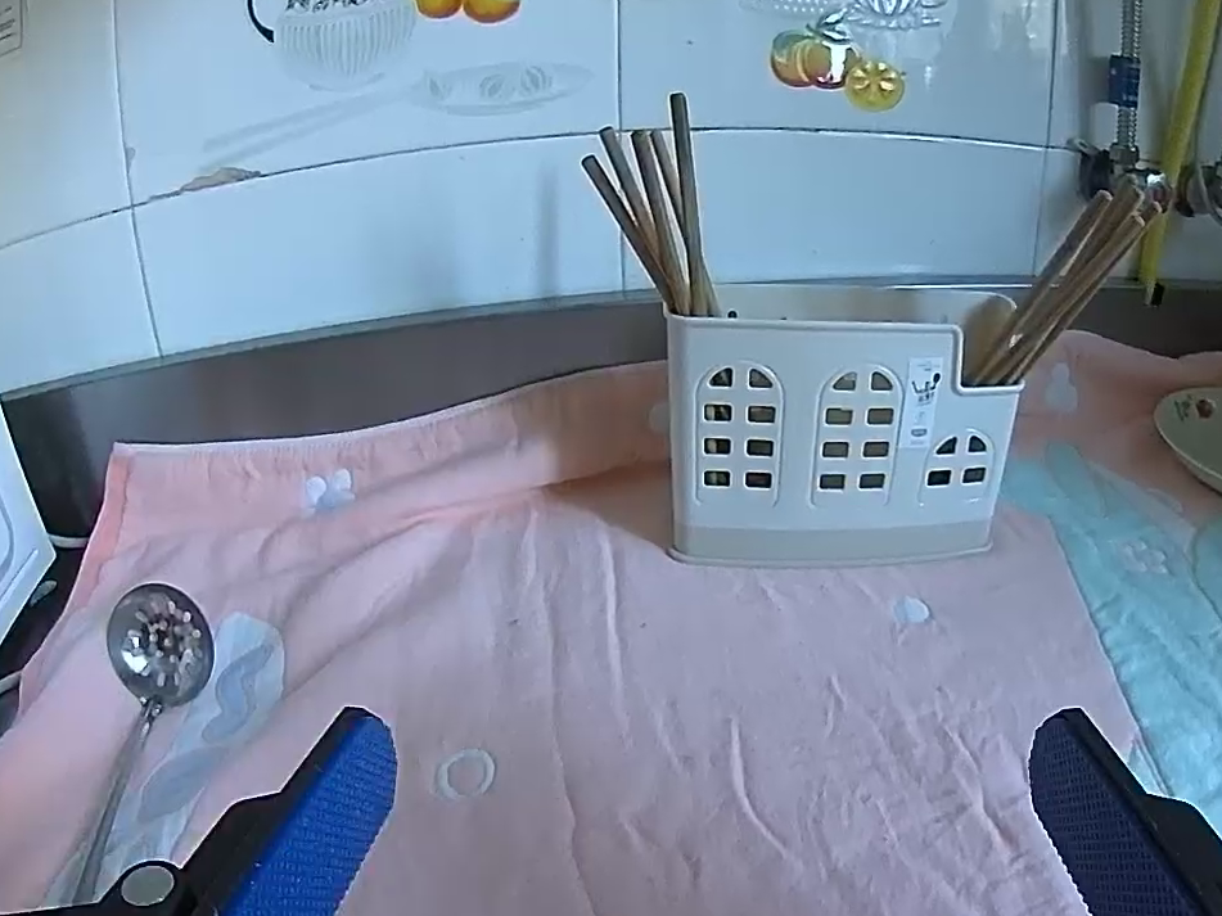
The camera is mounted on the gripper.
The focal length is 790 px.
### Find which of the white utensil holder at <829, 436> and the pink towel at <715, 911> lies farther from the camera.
white utensil holder

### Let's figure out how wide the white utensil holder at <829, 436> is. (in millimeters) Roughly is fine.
189

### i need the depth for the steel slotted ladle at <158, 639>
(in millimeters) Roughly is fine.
324

